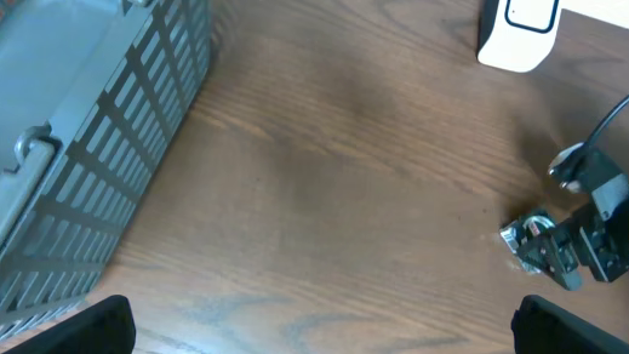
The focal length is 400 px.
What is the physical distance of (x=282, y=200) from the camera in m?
0.491

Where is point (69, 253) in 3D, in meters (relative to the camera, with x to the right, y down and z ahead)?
(-0.199, 0.063, 0.321)

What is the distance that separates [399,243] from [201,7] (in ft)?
1.130

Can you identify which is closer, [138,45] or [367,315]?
[138,45]

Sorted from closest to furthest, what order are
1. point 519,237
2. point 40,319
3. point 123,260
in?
point 40,319 → point 123,260 → point 519,237

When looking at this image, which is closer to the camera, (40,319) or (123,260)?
(40,319)

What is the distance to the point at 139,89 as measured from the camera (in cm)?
30.9

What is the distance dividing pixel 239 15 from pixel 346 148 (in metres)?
0.242

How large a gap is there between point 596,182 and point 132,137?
44.8 cm

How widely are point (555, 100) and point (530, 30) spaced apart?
121 mm

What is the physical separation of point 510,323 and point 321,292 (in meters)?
0.241

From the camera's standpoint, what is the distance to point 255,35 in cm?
54.8

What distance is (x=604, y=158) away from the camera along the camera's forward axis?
404 mm

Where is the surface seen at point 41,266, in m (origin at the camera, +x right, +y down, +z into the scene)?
(-0.195, 0.064, 0.281)

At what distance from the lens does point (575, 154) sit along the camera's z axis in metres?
0.409

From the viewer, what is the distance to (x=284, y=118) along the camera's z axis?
52.0cm

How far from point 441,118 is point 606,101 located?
0.904 ft

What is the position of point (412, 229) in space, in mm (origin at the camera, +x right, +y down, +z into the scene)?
(126, 67, 501)

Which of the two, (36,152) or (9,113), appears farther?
(9,113)

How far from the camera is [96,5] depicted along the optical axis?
0.520 metres

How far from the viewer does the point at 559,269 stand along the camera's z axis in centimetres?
40.9

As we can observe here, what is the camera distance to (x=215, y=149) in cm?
49.8

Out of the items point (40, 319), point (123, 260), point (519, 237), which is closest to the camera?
point (40, 319)
